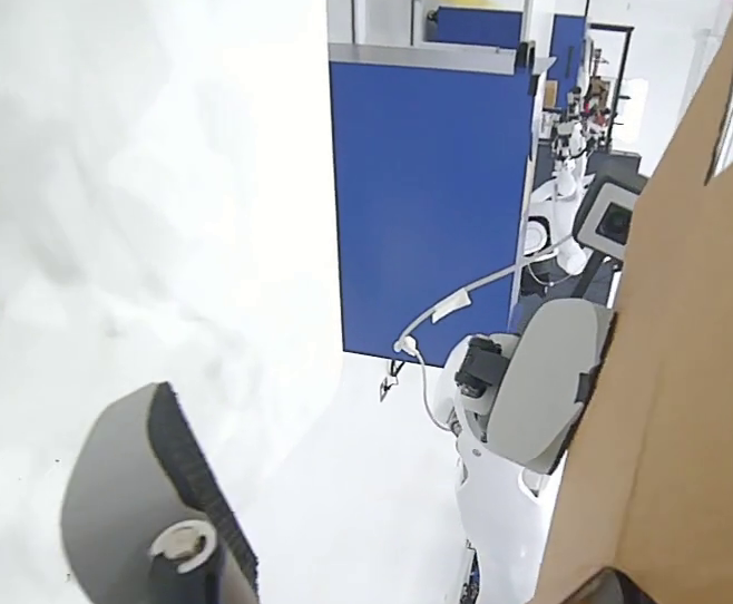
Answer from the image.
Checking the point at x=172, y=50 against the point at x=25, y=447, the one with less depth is the point at x=25, y=447.
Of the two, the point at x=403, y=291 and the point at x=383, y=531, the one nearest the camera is the point at x=403, y=291.
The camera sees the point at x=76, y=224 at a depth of 0.288 meters.
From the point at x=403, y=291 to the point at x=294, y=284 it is 0.720 meters.
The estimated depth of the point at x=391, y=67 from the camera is 1.032 meters.
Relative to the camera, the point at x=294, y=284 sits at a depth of 0.497 meters.
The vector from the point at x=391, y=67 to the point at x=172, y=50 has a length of 0.760 meters.
